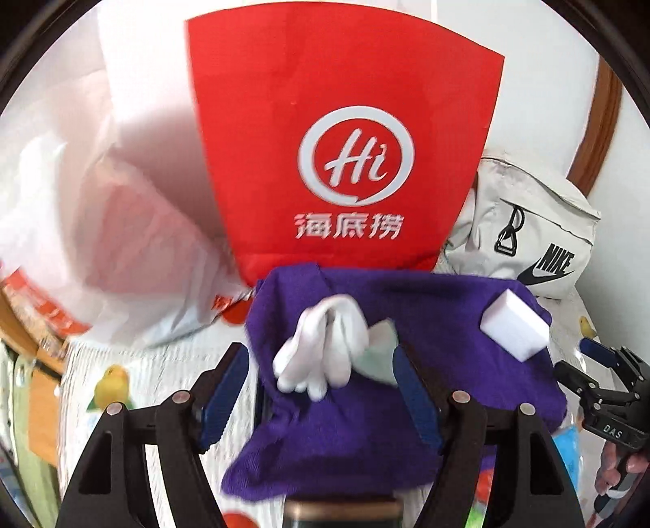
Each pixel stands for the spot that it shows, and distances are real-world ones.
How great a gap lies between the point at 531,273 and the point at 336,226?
0.278 metres

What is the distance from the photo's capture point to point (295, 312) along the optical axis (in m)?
0.248

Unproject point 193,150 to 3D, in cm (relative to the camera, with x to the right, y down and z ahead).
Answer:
(-14.8, -15.3, 23.3)

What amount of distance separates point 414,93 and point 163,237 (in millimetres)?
215

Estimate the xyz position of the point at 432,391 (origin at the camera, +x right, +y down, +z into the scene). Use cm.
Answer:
(3.9, 3.8, 7.5)

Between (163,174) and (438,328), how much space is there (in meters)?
0.372

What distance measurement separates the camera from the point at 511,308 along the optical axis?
20.5 cm

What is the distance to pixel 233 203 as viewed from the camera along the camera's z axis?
0.622 feet

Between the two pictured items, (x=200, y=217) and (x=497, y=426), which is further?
(x=200, y=217)

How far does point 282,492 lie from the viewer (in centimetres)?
12.4

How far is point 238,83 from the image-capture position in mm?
112

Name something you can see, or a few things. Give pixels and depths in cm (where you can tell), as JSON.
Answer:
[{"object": "white sponge block", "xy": [514, 329], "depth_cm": 21.0}, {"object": "purple towel", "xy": [365, 406], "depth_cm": 20.1}, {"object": "grey Nike bag", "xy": [524, 240], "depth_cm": 23.4}, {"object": "pale green cloth", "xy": [382, 353], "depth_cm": 20.4}, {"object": "white glove", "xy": [325, 345], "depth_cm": 18.8}, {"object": "white plastic bag", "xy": [101, 223]}]

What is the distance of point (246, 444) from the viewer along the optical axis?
0.146 m

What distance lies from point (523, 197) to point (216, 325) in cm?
38.8

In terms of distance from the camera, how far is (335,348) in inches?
7.44

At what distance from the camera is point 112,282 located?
0.127 meters

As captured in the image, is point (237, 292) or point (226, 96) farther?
point (237, 292)

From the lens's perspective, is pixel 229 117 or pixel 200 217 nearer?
pixel 229 117
